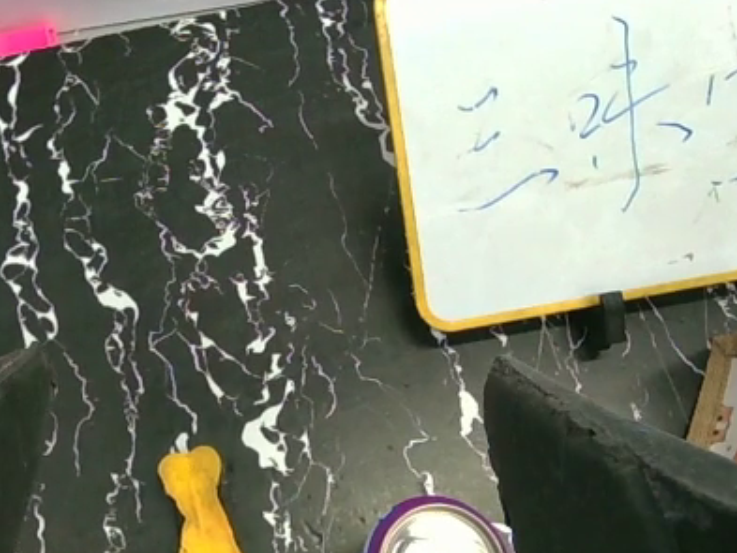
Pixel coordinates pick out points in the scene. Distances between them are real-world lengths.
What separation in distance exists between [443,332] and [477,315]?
0.111ft

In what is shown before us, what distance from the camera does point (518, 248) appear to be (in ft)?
1.485

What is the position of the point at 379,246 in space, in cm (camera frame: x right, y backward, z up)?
(0.7, -50.4, 2.0)

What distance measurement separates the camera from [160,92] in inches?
21.58

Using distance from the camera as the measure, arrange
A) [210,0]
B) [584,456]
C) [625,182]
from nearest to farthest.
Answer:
[584,456] < [625,182] < [210,0]

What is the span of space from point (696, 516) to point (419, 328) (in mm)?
403

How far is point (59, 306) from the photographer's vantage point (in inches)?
18.66

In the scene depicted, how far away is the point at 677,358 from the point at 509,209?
0.480 feet

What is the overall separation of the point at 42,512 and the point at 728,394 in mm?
415

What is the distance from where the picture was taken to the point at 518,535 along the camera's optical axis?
0.131m

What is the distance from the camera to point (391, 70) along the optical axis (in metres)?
0.423

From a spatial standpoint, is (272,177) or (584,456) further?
(272,177)

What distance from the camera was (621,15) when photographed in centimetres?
44.0

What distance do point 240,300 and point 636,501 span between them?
16.10 inches

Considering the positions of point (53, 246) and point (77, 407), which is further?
point (53, 246)

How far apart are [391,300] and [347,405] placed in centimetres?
7.6

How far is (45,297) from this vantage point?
0.476 metres

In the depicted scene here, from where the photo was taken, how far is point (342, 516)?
432 mm

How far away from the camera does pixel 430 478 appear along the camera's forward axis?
0.444m

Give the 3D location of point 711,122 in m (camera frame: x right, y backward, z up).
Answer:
(0.200, -0.459, 0.090)

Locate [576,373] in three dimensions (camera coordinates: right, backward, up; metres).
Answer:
(0.127, -0.475, -0.060)

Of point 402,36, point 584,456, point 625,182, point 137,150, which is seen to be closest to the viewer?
point 584,456
